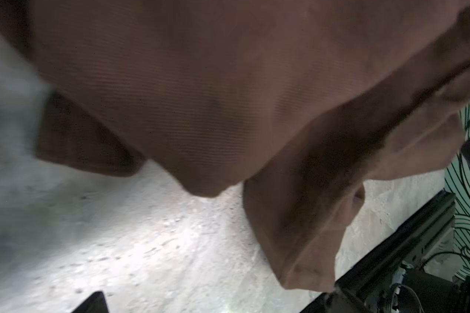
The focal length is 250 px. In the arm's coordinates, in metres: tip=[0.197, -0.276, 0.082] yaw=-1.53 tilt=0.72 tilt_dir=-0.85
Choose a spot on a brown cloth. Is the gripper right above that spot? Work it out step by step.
Brown cloth: at (283, 60)
Where the gripper would land: (149, 242)
Gap right in the image: about 0.025 m
Gap up in the image: about 0.087 m
Image right, in the arm's axes = (cos(yaw), sin(yaw)) = (cos(-1.53), sin(-1.53)) = (0.041, -0.999)
Image up, in the arm's axes = (-sin(yaw), cos(yaw)) = (0.999, 0.041)
Move = gap right * image right + gap up * image up = 0.025 * (0.041, -0.999) + 0.087 * (0.999, 0.041) = (0.088, -0.021) m
Goal = tip + move = (0.197, -0.276) + (0.088, -0.021) = (0.285, -0.297) m
Distance to move = sqrt(0.088^2 + (-0.021)^2) = 0.090 m
Lined up (within 0.02 m)? 0.090 >= 0.02, so no
